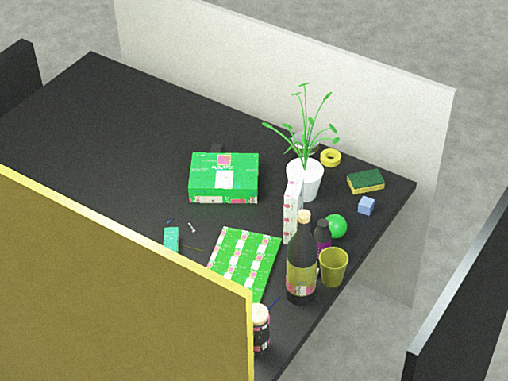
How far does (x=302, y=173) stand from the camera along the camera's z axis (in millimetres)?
2325

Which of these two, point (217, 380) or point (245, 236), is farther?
point (245, 236)

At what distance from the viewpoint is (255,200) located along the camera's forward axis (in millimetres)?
2365

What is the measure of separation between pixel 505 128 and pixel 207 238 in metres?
2.026

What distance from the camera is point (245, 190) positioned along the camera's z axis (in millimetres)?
2340

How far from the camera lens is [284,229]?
87.44 inches

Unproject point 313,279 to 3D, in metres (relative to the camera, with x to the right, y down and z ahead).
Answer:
(0.148, 0.223, 2.055)

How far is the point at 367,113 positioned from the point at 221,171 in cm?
53.1

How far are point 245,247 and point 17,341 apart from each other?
773 mm

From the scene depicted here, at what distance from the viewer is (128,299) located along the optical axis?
185.9 cm

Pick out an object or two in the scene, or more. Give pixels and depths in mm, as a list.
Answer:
- ball [336, 225]: 2228 mm
- block [366, 205]: 2313 mm

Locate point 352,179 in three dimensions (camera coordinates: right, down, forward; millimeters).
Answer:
(288, -31, 2400)

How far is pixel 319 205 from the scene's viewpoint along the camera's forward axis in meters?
2.367

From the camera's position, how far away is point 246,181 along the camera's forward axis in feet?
7.721

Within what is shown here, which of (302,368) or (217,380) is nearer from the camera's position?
(217,380)

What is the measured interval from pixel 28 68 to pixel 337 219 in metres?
2.191

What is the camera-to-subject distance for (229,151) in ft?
8.324

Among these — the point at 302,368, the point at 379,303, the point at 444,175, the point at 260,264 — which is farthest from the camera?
the point at 444,175
